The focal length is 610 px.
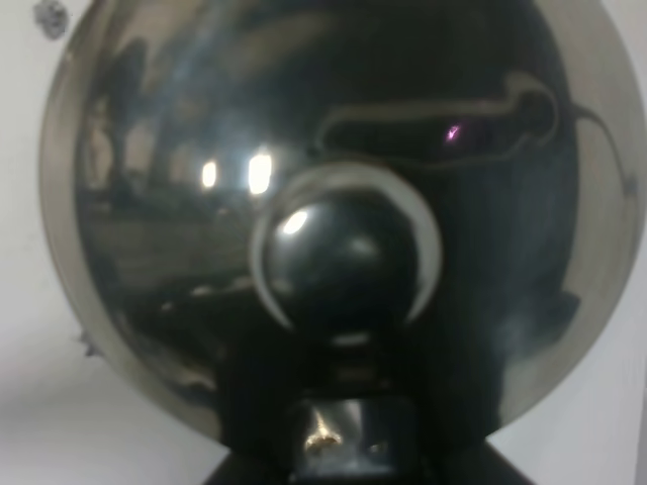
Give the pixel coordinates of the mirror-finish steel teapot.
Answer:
[324,232]

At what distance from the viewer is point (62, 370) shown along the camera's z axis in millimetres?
168

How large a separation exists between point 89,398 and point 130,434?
1.9 centimetres

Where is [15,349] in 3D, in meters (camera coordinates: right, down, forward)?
(-0.080, 0.027, 0.161)

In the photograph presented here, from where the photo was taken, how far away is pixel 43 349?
165 mm

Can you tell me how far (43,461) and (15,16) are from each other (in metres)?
0.115

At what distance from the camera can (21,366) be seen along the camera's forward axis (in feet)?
0.533

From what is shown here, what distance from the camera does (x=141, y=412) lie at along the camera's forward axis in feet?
0.607

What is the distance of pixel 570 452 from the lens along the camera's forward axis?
0.341 meters

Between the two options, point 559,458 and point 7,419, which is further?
point 559,458

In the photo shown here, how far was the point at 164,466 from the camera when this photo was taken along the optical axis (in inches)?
7.63

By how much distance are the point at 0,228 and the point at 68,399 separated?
51mm

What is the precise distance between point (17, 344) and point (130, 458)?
5.0cm

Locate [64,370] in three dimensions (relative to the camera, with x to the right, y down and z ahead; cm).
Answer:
(-7.1, 3.4, 16.9)

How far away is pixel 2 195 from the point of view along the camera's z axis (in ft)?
0.500

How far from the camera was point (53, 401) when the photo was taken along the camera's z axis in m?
0.169
